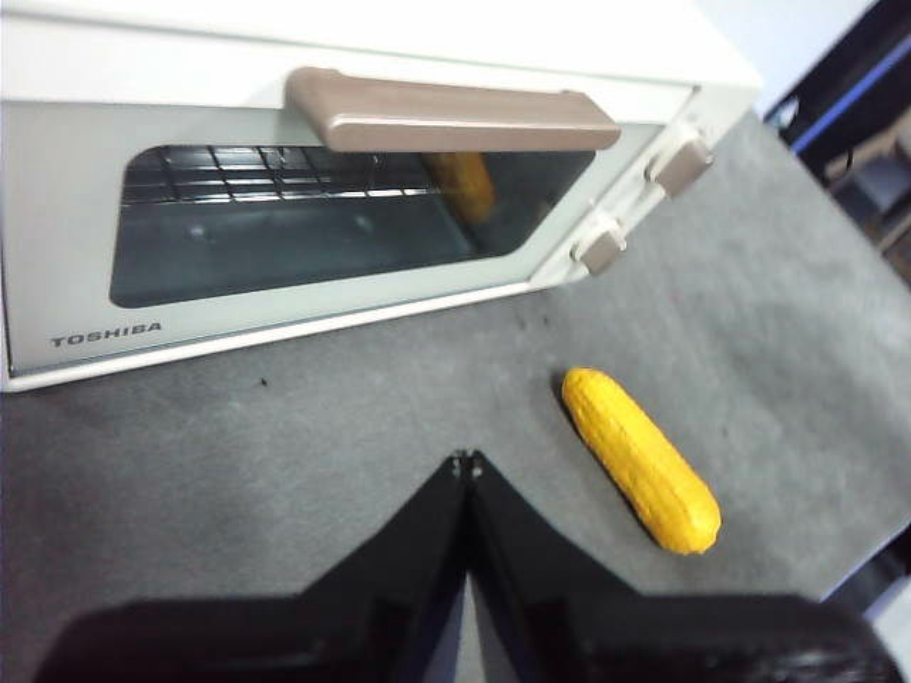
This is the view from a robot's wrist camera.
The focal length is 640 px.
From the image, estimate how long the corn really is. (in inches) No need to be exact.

Somewhere around 5 inches.

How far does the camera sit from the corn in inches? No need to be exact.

Maybe 16 inches.

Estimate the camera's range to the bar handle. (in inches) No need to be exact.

Roughly 8 inches from the viewpoint.

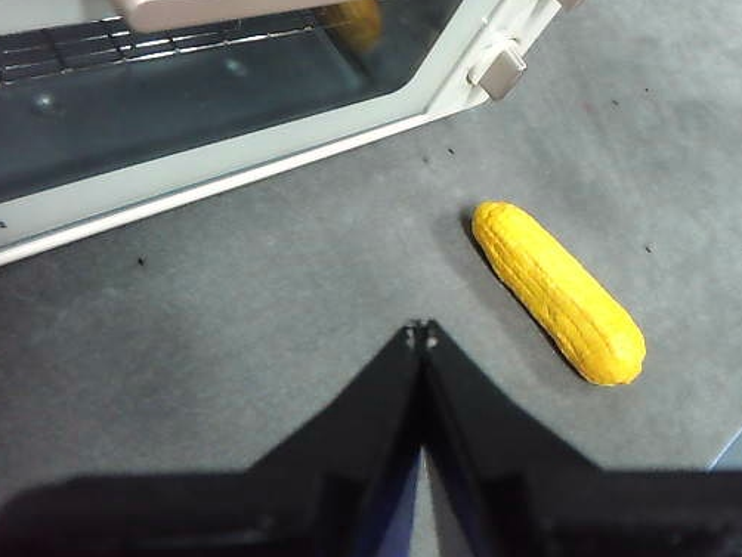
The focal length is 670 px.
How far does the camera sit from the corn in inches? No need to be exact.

Maybe 16 inches.

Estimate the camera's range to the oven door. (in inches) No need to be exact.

Roughly 13 inches from the viewpoint.

